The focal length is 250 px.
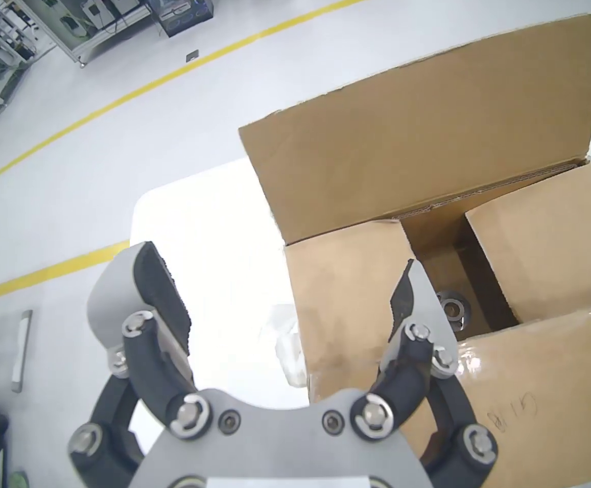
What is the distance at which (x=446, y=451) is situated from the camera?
64 mm

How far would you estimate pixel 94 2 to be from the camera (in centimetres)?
203.5

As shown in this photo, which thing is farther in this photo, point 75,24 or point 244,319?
point 75,24

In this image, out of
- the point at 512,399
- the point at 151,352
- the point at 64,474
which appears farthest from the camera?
the point at 64,474

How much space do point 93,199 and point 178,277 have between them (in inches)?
65.16

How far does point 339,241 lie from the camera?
24.7cm

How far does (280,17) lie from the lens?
5.867 feet

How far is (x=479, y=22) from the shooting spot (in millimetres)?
1330

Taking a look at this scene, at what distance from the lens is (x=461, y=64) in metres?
0.184

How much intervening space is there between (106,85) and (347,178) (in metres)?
2.989

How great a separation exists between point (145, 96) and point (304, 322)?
238.2 centimetres

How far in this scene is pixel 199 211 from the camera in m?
0.515

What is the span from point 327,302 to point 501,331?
0.138m

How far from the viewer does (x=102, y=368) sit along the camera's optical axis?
1.107m

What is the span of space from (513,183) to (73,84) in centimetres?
371.1

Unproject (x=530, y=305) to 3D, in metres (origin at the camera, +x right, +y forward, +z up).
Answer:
(0.212, 0.213, -0.055)

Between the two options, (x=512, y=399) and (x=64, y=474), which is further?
(x=64, y=474)

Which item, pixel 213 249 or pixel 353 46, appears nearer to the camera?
pixel 213 249

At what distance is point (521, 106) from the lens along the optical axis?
199 mm

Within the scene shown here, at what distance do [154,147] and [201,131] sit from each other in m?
0.363

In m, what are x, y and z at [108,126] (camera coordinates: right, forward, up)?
(-1.513, 1.852, 0.952)

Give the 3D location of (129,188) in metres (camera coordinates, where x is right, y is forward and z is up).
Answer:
(-1.083, 1.524, 0.361)

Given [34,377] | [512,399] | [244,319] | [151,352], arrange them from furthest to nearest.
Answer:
[34,377]
[244,319]
[512,399]
[151,352]
